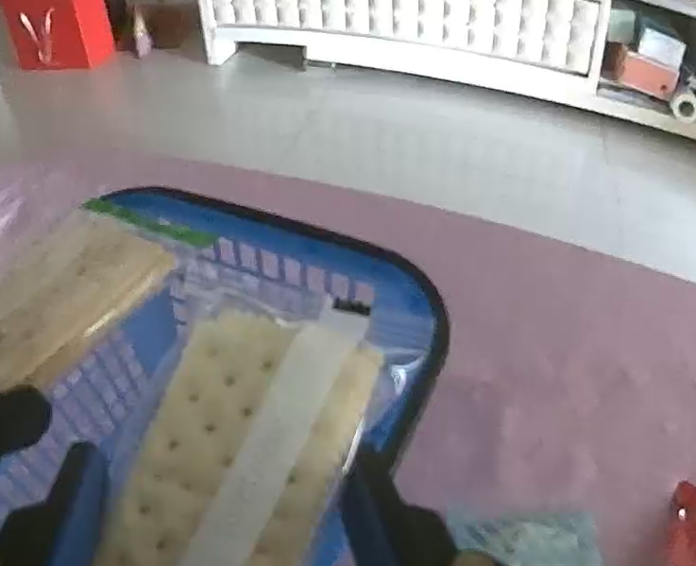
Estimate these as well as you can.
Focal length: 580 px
depth of the point at (635,510)
I need it in cm. Leave out the unit. -> 27.8
What's the depth to the point at (256,444)? I need it in cm. Leave out the unit. -> 10.5
Give me the direct distance from the point at (256,444) to the point at (318,429). I need it in cm. Leave out the unit. -> 1.2
The point at (573,8) further away than the point at (217,410)? -> yes
Depth of the point at (318,429) from the viewer? I need it in cm. Leave out the unit. -> 10.8
What's nearer the camera in this picture, the point at (148,565) or the point at (299,335)? -> point at (148,565)
